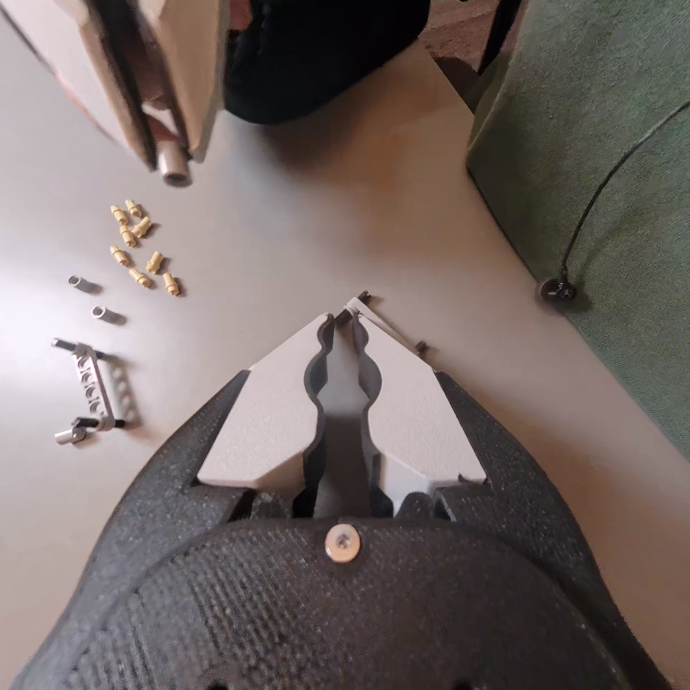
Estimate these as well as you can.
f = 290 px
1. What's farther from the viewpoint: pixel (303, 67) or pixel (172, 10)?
pixel (303, 67)
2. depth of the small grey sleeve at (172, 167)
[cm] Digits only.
7.2
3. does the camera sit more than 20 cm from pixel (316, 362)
no
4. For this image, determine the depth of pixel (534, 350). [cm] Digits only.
15.0
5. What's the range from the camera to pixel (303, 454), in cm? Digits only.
6.9
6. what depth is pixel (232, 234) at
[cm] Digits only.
17.5
